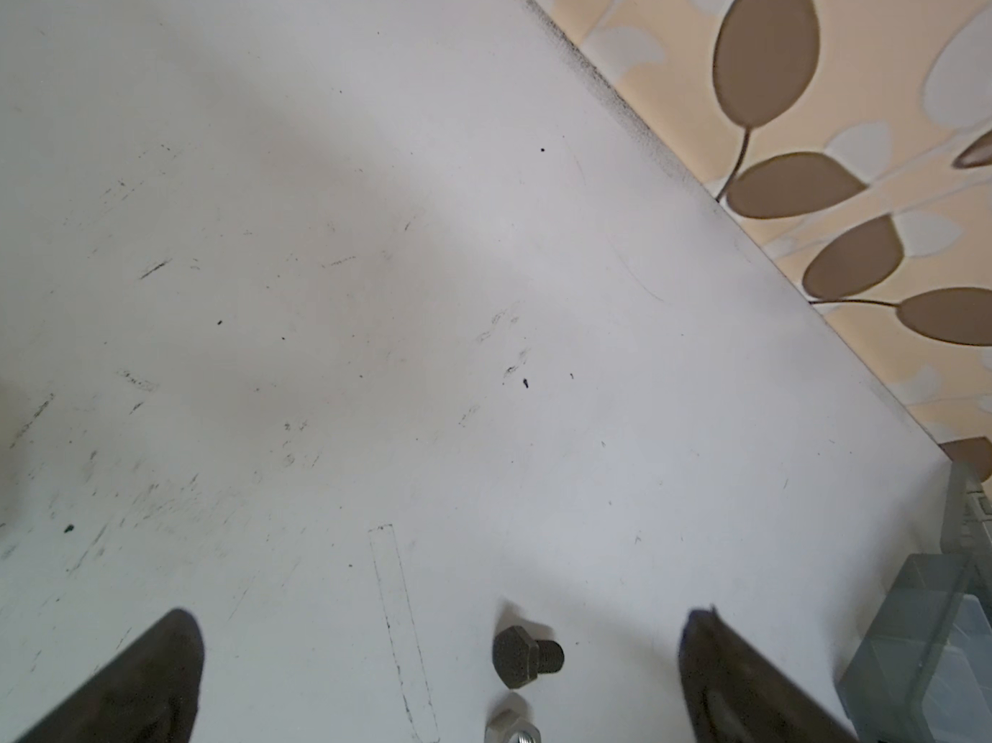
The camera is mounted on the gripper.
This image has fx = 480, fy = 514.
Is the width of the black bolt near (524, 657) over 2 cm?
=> yes
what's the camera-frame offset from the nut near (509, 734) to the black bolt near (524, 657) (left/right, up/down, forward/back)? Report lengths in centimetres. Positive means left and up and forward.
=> (-0.7, 3.0, 0.6)
